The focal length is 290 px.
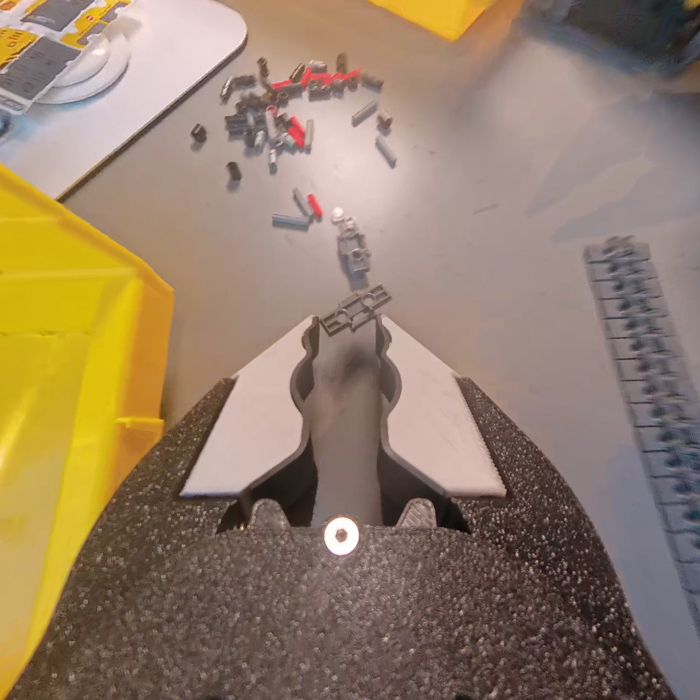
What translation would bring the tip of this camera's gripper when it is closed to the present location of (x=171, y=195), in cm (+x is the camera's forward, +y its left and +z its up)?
(3.8, 11.6, 8.6)

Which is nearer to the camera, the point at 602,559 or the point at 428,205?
the point at 602,559

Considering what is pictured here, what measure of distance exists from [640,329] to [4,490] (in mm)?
343

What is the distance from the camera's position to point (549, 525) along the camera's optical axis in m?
0.058

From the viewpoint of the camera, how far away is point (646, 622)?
133 mm

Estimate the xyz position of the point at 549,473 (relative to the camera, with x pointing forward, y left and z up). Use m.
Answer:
(0.067, -0.046, -0.028)

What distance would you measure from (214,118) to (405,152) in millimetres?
137

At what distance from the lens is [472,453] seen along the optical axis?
0.235 feet

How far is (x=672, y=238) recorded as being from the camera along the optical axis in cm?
18.7

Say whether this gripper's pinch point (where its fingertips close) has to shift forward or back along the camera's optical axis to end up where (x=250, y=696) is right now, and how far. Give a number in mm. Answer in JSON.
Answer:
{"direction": "back", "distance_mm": 116}

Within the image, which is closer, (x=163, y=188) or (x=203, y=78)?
(x=163, y=188)

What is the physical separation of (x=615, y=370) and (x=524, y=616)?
17.5cm

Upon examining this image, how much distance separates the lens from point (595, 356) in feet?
0.545

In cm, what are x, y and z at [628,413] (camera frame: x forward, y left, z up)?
(15.8, -15.0, -3.4)

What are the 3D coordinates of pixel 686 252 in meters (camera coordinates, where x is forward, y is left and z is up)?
(0.184, -0.211, 0.061)

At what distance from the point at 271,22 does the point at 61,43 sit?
15.1 centimetres

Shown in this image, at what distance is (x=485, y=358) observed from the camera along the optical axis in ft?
0.542

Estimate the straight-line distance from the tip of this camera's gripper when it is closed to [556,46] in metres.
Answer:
0.288

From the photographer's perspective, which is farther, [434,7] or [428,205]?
[434,7]

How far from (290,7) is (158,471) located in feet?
1.159

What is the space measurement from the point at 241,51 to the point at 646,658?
0.354 m

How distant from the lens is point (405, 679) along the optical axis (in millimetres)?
38

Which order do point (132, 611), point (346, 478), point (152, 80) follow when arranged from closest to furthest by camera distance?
point (132, 611)
point (346, 478)
point (152, 80)

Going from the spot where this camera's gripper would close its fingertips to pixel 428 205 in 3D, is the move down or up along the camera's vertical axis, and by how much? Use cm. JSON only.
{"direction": "up", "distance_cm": 8.0}

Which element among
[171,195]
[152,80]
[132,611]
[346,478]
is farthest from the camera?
[152,80]

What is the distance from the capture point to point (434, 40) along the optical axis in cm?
23.1

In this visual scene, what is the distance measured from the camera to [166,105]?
205mm
